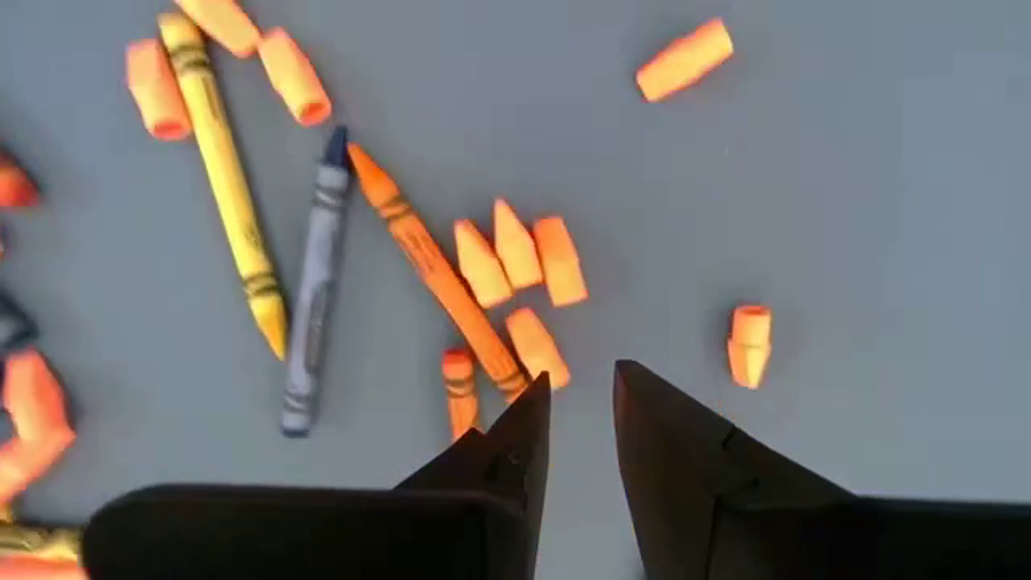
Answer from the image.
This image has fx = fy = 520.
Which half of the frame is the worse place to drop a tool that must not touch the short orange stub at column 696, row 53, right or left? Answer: right
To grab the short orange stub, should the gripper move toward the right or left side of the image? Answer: right
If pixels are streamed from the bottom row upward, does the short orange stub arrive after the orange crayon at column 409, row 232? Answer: yes
